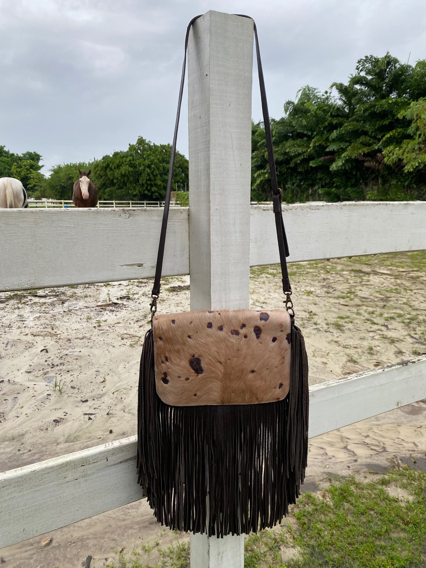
[request] The brown leather fringe bag, length end to end (inches)?
[reply] roughly 36.5 in
[request] Find the true width of the brown leather fringe bag. Answer in inches.
[reply] roughly 12.1 in
[request] Along the viewing direction, how far away is the brown leather fringe bag (inches)?
[reply] roughly 30.6 in
